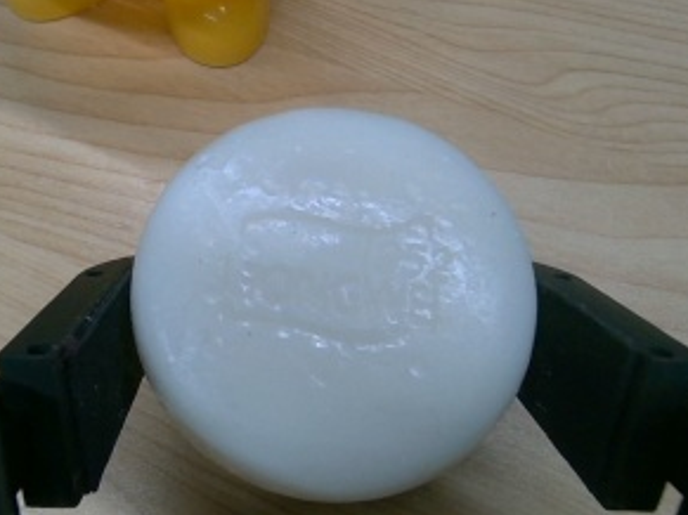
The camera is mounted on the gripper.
Operator: What's the grasp width for the round white soap?
(A) 8.8 cm
(B) 5.9 cm
Robot: (B) 5.9 cm
